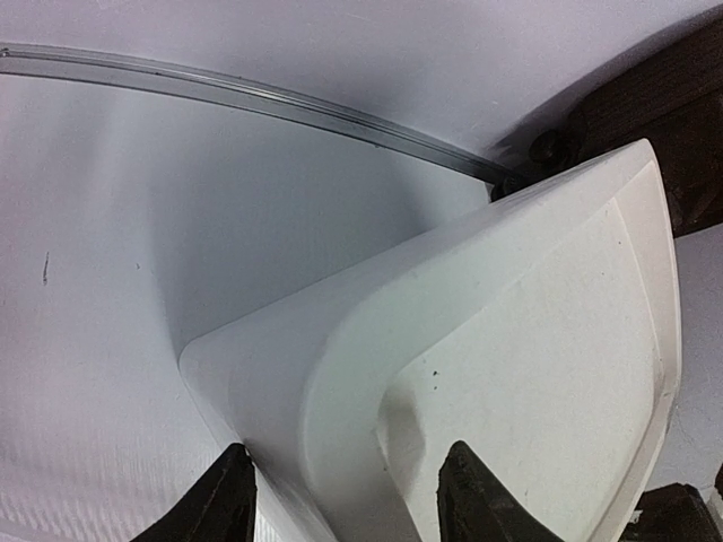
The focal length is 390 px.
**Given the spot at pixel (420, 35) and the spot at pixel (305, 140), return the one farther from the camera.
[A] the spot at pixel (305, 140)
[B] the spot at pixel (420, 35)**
A

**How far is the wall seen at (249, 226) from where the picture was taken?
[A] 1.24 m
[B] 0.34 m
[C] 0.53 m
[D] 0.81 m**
B

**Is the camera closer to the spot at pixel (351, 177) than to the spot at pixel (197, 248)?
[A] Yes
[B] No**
B

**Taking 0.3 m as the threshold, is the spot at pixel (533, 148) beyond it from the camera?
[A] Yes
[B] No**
A

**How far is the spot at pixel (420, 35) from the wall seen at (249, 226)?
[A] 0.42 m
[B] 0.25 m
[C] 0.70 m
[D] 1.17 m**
B

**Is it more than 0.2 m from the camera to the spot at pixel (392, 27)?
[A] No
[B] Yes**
B

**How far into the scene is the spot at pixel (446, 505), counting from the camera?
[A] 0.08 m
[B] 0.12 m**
A

